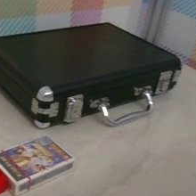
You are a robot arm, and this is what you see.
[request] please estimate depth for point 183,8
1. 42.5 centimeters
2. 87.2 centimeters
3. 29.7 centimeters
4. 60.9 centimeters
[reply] 2
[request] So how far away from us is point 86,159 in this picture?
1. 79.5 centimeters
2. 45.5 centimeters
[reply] 2
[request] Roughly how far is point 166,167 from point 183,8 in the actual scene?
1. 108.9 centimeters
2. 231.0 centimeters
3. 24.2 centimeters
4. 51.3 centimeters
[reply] 4
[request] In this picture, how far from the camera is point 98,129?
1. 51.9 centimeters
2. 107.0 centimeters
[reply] 1
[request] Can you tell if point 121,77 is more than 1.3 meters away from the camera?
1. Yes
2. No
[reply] 2
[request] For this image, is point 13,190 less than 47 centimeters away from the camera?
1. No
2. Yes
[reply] 2
